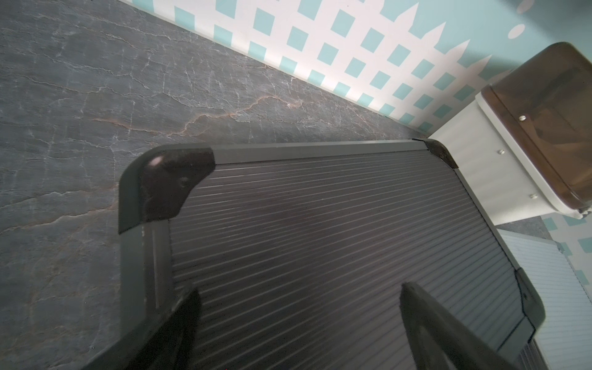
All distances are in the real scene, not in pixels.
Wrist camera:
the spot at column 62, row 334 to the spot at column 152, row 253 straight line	11.9 centimeters.
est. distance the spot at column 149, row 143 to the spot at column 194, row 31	23.3 centimeters.
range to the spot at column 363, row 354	11.7 centimeters.
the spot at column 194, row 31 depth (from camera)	34.4 centimeters.
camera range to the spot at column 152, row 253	9.7 centimeters.
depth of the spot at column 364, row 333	12.3 centimeters.
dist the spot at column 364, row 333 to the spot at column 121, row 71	33.9 centimeters.
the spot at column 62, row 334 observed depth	13.9 centimeters.
